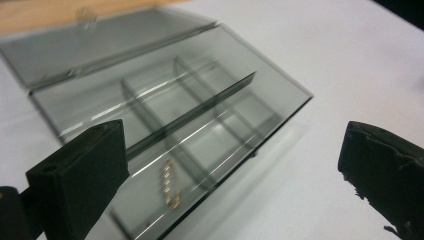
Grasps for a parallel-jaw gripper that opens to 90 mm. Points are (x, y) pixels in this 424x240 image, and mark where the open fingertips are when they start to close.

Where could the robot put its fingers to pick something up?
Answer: [[192, 104], [209, 123]]

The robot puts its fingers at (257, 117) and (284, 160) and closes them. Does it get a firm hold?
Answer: Yes

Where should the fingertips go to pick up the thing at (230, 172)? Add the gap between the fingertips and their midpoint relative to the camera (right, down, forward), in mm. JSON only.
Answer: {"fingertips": [[259, 129], [279, 148]], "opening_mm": 26, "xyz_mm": [54, 18, 206]}

